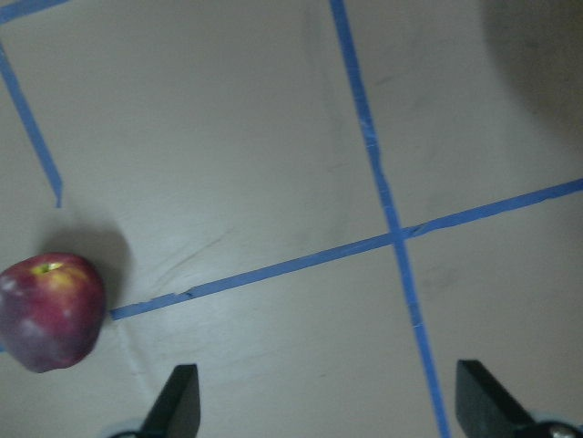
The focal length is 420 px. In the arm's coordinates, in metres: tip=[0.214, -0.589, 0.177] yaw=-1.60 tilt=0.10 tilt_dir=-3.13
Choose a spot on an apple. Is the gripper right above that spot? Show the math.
Apple: pixel (51, 292)
Going straight down, the gripper lands at: (308, 245)
Gap right in the picture ≈ -0.187 m
Gap up in the picture ≈ -0.018 m
Picture right, in the arm's axes = (cos(yaw), sin(yaw)) = (cos(-1.60), sin(-1.60)) = (-0.029, -1.000)
Picture up, in the arm's axes = (-sin(yaw), cos(yaw)) = (1.000, -0.029)
Move = gap right × picture right + gap up × picture up = -0.187 × (-0.029, -1.000) + (-0.018) × (1.000, -0.029) = (-0.013, 0.188) m
Target = tip + move = (0.214, -0.589) + (-0.013, 0.188) = (0.201, -0.401) m
Length of the move = √((-0.013)² + 0.188²) = 0.188 m
Lined up (within 0.02 m)? 0.188 ≥ 0.02, so no
